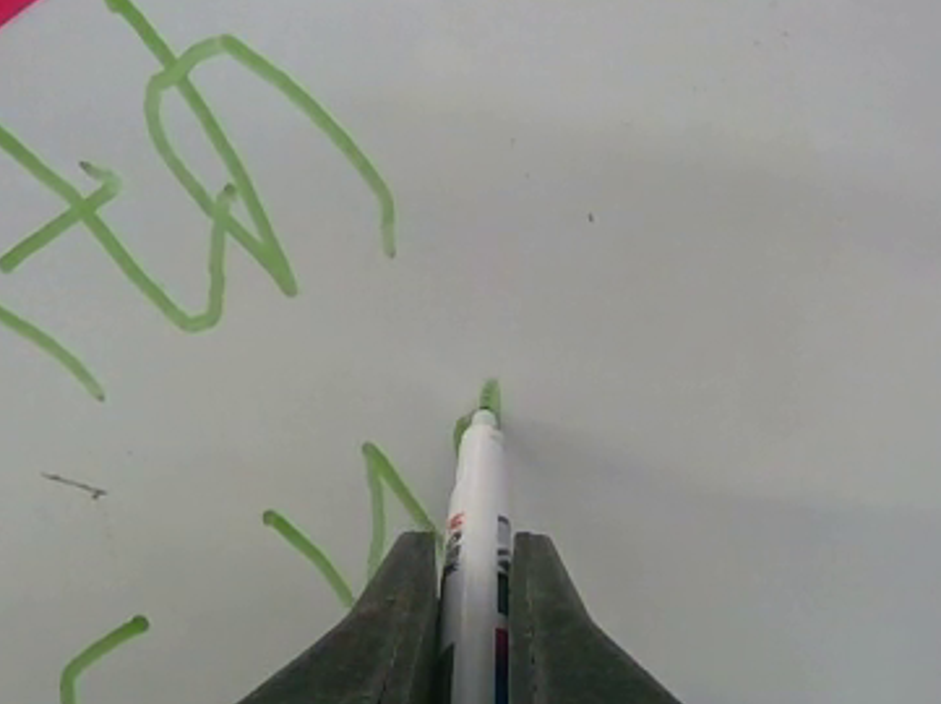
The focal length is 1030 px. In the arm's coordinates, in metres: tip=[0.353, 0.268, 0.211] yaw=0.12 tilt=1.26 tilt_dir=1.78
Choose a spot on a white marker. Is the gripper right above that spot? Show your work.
White marker: at (475, 512)
Spot straight below the gripper: (484, 561)
Error right in the image ~ -0.001 m
Error up in the image ~ 0.007 m
Image right, in the arm's axes = (cos(yaw), sin(yaw)) = (cos(0.12), sin(0.12)) = (0.993, 0.120)
Image up, in the arm's axes = (-sin(yaw), cos(yaw)) = (-0.120, 0.993)
Move = error right * image right + error up * image up = -0.001 * (0.993, 0.120) + 0.007 * (-0.120, 0.993) = (-0.002, 0.007) m
New position = tip + move = (0.353, 0.268) + (-0.002, 0.007) = (0.351, 0.275) m
Distance to move = sqrt((-0.002)**2 + 0.007**2) = 0.007 m
Lined up (within 0.02 m)? 0.007 < 0.02, so yes
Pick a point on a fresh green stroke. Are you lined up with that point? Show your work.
Fresh green stroke: at (488, 400)
Spot straight below the gripper: (484, 561)
Error right in the image ~ -0.007 m
Error up in the image ~ 0.035 m
Image right, in the arm's axes = (cos(yaw), sin(yaw)) = (cos(0.12), sin(0.12)) = (0.993, 0.120)
Image up, in the arm's axes = (-sin(yaw), cos(yaw)) = (-0.120, 0.993)
Move = error right * image right + error up * image up = -0.007 * (0.993, 0.120) + 0.035 * (-0.120, 0.993) = (-0.011, 0.034) m
New position = tip + move = (0.353, 0.268) + (-0.011, 0.034) = (0.342, 0.302) m
Distance to move = sqrt((-0.011)**2 + 0.034**2) = 0.036 m
Lined up (within 0.02 m)? 0.036 >= 0.02, so no
